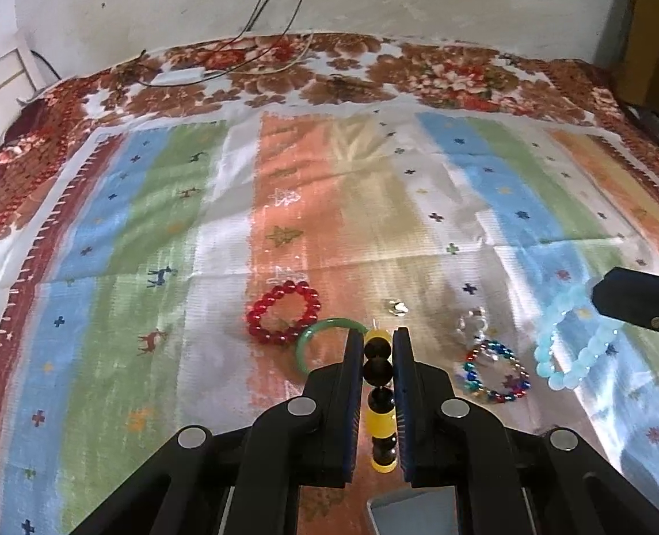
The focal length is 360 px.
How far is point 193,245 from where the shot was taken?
39.6 cm

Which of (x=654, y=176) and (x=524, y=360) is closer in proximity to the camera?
(x=524, y=360)

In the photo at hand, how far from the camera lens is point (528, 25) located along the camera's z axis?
833mm

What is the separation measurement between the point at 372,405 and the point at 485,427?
0.05 meters

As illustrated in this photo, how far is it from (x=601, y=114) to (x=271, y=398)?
116.2 centimetres

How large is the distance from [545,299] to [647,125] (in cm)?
99.2

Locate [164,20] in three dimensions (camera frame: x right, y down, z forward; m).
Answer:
(-0.504, -0.689, 0.750)

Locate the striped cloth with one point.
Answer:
(169,278)

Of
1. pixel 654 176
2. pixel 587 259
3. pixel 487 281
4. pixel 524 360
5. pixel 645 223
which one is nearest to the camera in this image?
pixel 524 360

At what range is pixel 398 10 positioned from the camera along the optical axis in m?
0.82

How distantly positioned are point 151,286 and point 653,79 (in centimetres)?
141.4

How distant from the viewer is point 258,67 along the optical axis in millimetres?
782

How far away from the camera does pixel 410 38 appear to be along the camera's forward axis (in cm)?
88.0

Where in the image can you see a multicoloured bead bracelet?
(496, 373)

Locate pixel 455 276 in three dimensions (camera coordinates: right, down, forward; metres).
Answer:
(0.138, 0.011, 0.371)

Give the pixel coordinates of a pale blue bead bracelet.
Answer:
(571, 346)

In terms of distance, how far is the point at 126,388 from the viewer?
0.889 feet

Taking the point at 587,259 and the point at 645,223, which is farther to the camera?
the point at 645,223

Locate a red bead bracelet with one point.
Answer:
(285, 312)

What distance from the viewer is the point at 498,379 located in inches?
11.28

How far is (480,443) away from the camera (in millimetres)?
63
